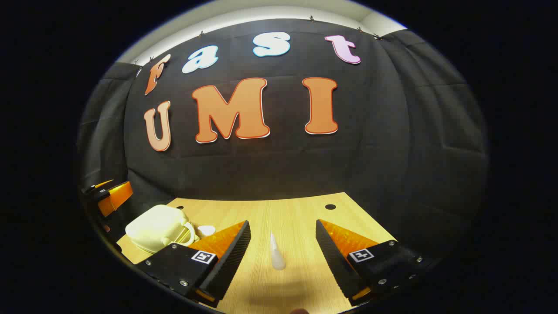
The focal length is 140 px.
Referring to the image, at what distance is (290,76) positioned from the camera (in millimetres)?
505

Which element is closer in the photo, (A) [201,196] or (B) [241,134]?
(B) [241,134]

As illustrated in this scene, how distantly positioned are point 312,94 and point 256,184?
0.546 meters

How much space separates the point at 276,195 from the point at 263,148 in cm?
28.8

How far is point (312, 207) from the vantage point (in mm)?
600

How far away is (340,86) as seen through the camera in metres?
0.526

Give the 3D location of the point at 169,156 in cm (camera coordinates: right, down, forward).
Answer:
(-61.0, -3.0, 60.4)

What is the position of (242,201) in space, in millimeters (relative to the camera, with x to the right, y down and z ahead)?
(-200, 246, 703)

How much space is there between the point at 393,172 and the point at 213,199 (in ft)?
3.233

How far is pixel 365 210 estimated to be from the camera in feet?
2.315

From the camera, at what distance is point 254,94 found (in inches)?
20.69

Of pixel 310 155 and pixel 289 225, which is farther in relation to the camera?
pixel 310 155

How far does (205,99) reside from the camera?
1.686ft

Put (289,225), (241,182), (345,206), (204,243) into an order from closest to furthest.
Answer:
1. (204,243)
2. (289,225)
3. (345,206)
4. (241,182)

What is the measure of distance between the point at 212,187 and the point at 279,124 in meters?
0.503

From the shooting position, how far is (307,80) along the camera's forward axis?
1.690ft

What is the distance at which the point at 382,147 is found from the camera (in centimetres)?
56.8

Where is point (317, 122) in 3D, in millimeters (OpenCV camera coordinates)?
(166, -195, 585)

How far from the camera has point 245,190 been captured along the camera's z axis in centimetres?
69.4

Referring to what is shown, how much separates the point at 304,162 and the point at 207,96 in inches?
22.75

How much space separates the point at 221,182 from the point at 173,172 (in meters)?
0.318

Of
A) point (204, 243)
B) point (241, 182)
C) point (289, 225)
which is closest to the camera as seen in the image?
point (204, 243)

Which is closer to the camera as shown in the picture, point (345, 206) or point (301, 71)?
point (301, 71)
